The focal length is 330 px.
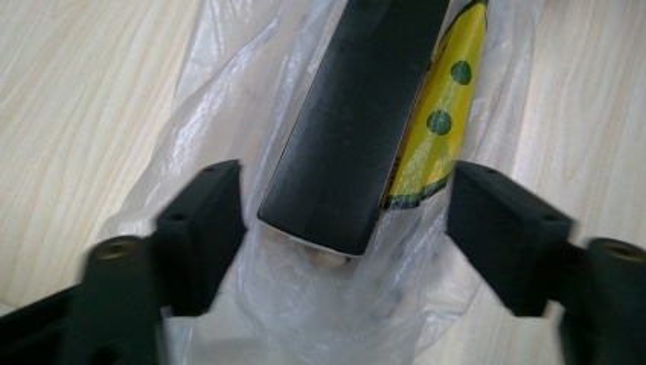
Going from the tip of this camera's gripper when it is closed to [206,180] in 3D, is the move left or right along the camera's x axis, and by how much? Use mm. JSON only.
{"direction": "left", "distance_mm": 42}

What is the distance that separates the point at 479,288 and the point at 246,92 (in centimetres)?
18.4

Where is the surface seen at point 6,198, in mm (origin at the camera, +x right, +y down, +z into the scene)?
(-201, 10, 209)

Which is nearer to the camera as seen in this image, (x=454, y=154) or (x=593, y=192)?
(x=454, y=154)

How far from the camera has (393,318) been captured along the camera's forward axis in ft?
0.593

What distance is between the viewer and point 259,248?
0.188 meters

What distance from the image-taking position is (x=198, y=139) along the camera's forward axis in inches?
8.32

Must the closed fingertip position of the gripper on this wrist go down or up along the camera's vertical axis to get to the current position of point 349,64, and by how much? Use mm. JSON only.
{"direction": "up", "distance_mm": 58}

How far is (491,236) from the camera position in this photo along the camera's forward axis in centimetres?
8.4

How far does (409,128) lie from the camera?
0.500ft

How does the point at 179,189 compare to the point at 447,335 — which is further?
the point at 179,189

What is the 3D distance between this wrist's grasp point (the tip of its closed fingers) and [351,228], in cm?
3.2

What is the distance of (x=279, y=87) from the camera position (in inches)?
8.43

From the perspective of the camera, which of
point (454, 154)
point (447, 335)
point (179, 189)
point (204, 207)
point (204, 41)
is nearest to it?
point (204, 207)

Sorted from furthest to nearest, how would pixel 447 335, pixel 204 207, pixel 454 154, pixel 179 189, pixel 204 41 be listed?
1. pixel 204 41
2. pixel 179 189
3. pixel 447 335
4. pixel 454 154
5. pixel 204 207

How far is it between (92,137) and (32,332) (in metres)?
0.196

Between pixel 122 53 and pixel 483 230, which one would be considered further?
pixel 122 53

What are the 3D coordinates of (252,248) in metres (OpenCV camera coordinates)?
(-0.040, 0.038, 0.188)

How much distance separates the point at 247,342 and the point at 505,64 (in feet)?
0.761

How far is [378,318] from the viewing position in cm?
18.1

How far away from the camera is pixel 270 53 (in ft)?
0.728

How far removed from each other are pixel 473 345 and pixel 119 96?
0.873 ft

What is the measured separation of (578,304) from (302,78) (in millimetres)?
183

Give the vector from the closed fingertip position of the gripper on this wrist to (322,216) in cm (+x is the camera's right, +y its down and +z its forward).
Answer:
(-1.0, 1.2, 2.8)

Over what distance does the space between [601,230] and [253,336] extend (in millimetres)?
204

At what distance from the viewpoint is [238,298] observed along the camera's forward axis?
0.614ft

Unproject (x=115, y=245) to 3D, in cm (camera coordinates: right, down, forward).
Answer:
(-4.5, 1.3, 7.0)
